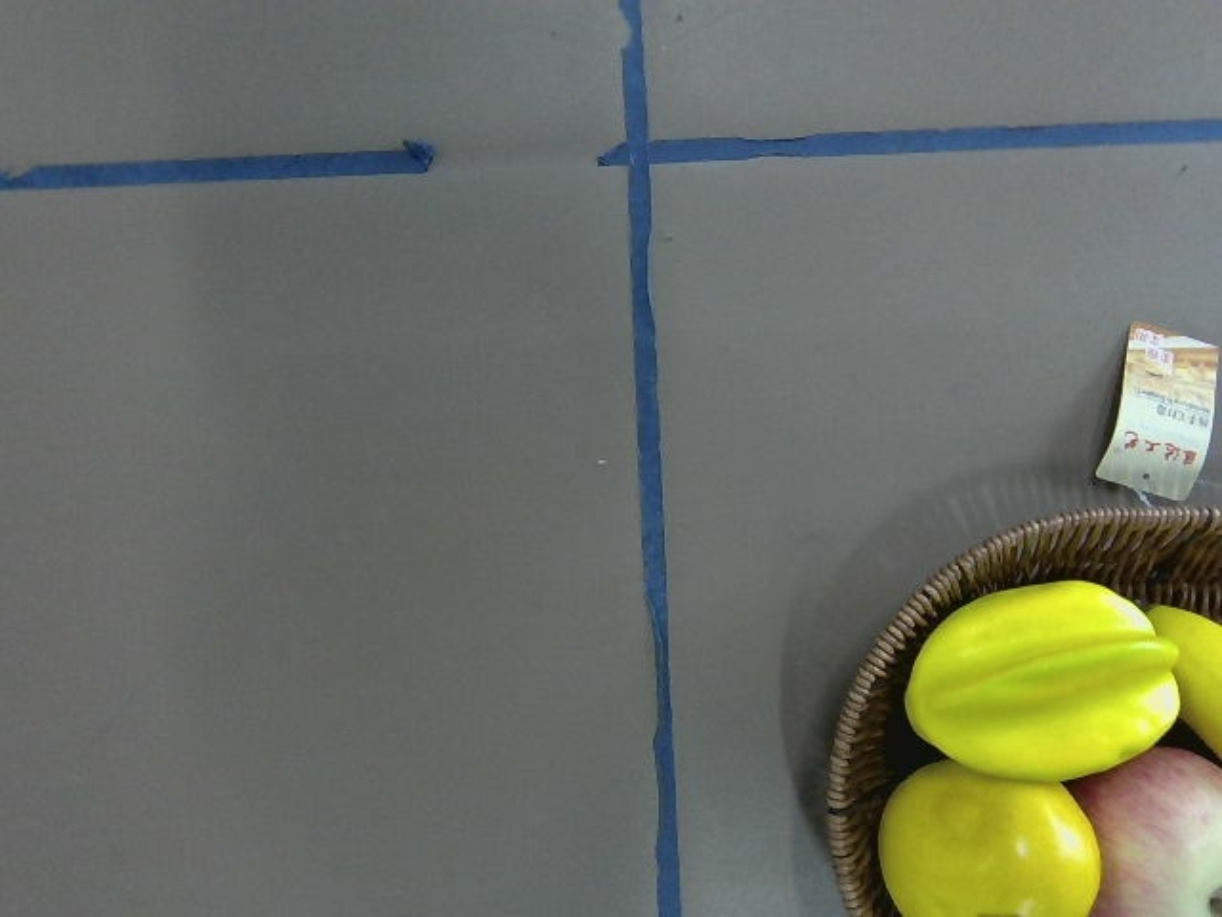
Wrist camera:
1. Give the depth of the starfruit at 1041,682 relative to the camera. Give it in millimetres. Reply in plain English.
That's 321 millimetres.
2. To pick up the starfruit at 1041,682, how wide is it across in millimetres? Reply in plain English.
Just about 98 millimetres.
